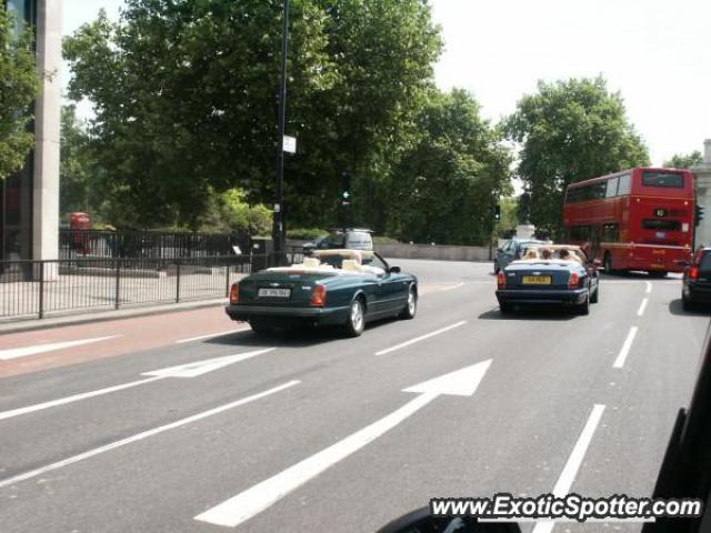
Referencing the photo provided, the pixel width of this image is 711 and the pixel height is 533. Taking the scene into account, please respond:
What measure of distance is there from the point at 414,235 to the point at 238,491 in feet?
197

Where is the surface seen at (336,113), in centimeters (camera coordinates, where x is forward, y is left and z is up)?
(2755, 71, 559)

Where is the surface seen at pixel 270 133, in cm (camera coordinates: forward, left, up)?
(2738, 309, 483)

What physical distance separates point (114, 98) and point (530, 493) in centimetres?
3363

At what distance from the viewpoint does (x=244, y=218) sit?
183 ft

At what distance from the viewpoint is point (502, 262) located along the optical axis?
3169 cm

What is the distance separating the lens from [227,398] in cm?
698

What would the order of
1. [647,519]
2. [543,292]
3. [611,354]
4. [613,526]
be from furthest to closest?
[543,292] → [611,354] → [613,526] → [647,519]

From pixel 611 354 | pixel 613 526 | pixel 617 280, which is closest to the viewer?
pixel 613 526

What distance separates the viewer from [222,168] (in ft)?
91.0

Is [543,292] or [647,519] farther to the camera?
[543,292]

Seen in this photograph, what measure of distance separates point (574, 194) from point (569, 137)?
2891 cm

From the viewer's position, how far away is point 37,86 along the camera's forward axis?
13992 mm

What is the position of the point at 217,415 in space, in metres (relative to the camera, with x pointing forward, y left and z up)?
(6.25, 1.15, -1.24)

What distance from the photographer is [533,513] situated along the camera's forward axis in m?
1.66

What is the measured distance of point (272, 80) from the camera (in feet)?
83.0

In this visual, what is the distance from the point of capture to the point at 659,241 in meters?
28.4

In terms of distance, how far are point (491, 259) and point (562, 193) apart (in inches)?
499

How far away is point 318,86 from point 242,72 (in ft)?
8.94

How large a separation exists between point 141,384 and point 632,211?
24.4 m

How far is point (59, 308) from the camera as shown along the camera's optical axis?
1348 cm

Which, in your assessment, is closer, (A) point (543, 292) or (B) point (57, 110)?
(A) point (543, 292)

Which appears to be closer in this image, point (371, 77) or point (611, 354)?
point (611, 354)
